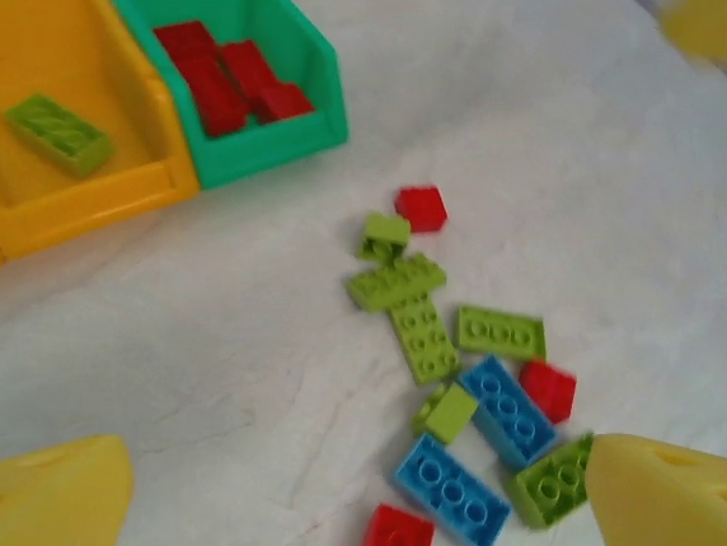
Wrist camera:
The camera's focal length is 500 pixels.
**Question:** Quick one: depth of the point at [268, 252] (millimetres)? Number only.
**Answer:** 352

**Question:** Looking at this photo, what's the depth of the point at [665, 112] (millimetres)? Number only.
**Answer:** 547

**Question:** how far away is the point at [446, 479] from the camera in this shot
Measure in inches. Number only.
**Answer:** 11.3

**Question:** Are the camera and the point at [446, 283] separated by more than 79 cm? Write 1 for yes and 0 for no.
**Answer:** 0

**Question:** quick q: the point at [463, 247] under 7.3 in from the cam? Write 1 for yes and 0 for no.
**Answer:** 0

